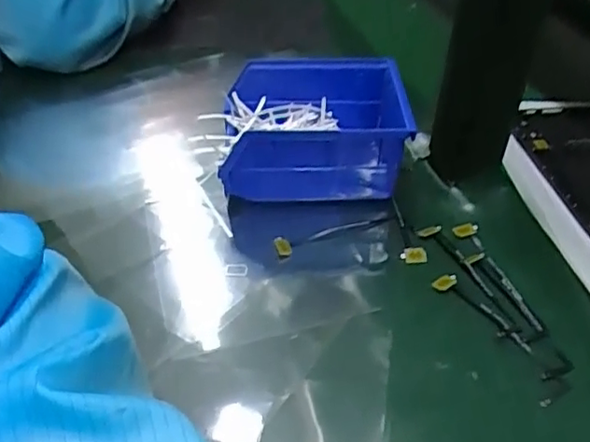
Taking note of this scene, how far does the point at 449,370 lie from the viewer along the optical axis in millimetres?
351

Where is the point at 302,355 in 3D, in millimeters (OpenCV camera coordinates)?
(4, 81, 359)

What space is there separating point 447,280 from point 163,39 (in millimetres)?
436

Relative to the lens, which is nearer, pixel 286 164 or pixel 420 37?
pixel 286 164

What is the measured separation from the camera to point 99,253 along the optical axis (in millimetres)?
438

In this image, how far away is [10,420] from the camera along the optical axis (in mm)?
228

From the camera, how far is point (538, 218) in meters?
0.435

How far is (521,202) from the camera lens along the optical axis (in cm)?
44.6

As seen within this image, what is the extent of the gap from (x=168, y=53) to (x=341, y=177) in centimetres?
31.8

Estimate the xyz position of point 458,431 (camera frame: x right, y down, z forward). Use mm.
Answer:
(87, 112, 318)

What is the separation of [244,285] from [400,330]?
0.109m

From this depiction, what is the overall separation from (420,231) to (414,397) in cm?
13.3

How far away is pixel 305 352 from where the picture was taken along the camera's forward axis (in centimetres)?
36.0

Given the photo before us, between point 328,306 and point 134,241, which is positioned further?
point 134,241

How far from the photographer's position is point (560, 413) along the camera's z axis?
1.079 ft

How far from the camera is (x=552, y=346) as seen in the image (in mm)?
361

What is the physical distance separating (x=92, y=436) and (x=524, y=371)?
243 millimetres

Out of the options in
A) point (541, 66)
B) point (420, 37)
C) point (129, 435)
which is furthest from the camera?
point (420, 37)

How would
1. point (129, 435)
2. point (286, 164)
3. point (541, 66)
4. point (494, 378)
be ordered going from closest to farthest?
point (129, 435) < point (494, 378) < point (286, 164) < point (541, 66)

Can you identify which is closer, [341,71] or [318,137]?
[318,137]

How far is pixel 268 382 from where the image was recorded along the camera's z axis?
0.349 meters

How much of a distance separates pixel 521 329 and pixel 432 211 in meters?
0.109

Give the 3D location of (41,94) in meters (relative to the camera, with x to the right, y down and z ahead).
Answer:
(-0.275, -0.137, 0.655)
